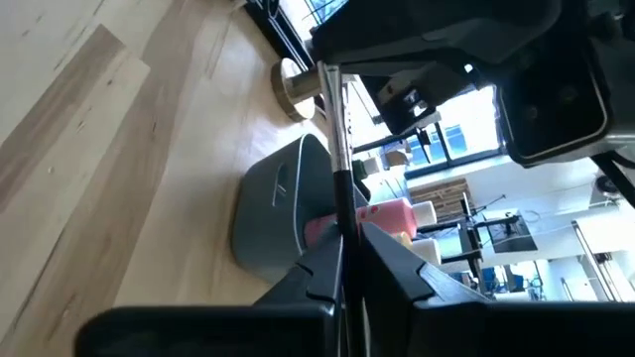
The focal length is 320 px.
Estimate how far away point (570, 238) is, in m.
4.61
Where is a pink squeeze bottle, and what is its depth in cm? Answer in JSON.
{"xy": [398, 216], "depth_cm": 36.6}
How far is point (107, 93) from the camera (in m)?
0.23
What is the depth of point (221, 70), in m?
0.36
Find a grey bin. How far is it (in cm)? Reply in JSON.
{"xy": [285, 196], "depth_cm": 27.3}
